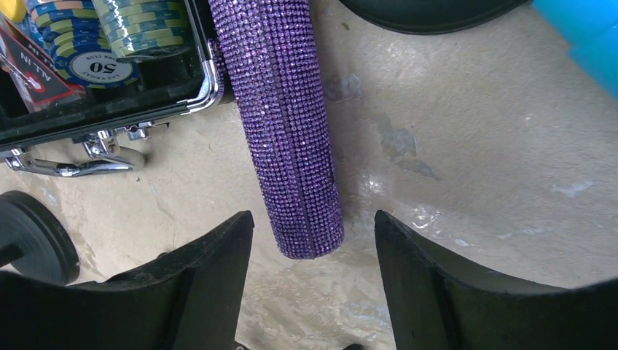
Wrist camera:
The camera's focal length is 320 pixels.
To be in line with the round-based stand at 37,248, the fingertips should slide 26.4 cm to the left.
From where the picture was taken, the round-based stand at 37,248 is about 30.0 cm away.
